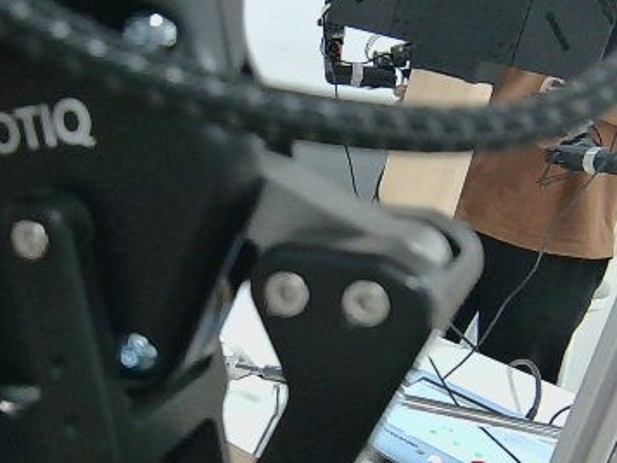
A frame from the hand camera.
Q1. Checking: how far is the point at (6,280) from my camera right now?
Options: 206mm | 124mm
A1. 124mm

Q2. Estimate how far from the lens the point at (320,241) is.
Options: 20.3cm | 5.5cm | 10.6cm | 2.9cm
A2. 10.6cm

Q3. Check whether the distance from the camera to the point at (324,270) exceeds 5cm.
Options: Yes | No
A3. Yes

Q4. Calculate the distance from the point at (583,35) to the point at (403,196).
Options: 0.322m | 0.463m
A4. 0.322m

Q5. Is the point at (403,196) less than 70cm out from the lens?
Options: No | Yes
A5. No

